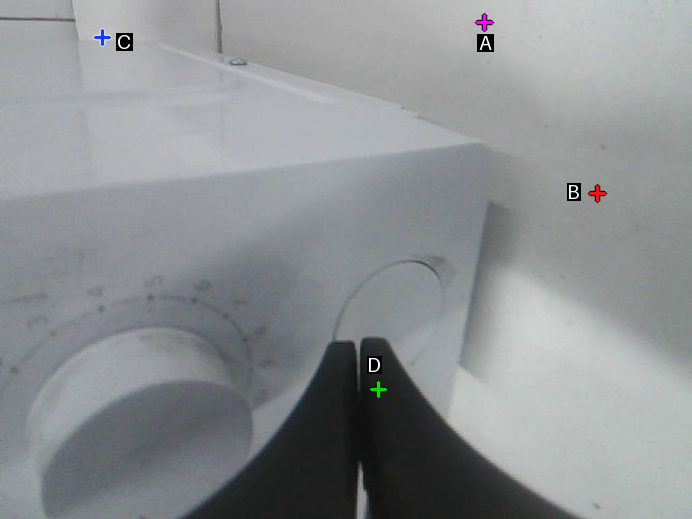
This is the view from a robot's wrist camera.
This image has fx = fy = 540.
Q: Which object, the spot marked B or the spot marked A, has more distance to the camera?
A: spot marked A
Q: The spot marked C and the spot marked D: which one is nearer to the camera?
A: spot marked D
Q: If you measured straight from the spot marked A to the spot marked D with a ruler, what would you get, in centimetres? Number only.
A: 11.2
